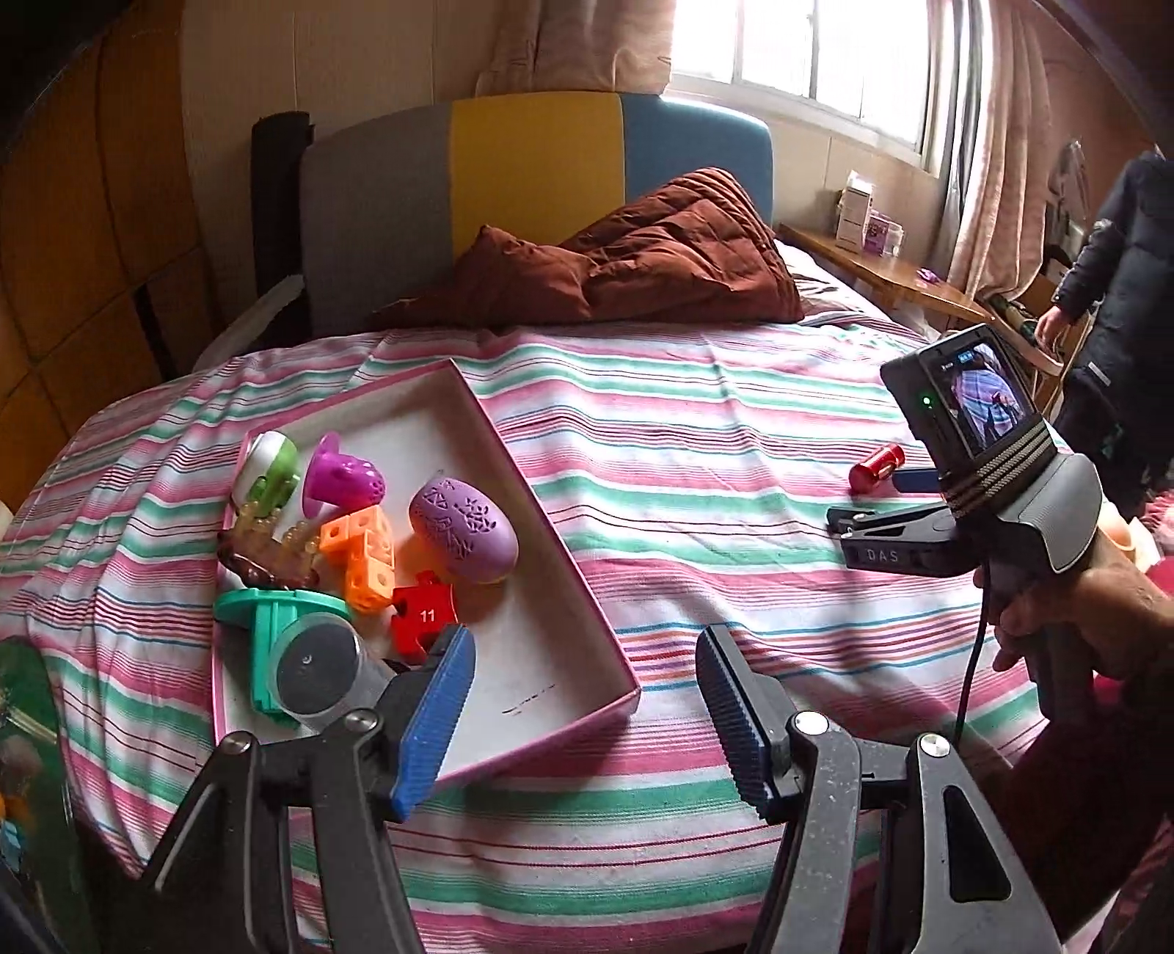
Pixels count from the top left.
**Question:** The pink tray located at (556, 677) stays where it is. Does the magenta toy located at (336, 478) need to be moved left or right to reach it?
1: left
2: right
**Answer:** 2: right

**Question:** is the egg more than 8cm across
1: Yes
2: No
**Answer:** 2: No

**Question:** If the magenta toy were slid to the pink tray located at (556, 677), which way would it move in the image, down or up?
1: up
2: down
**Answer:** 2: down

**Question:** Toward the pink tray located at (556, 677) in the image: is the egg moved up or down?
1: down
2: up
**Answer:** 1: down

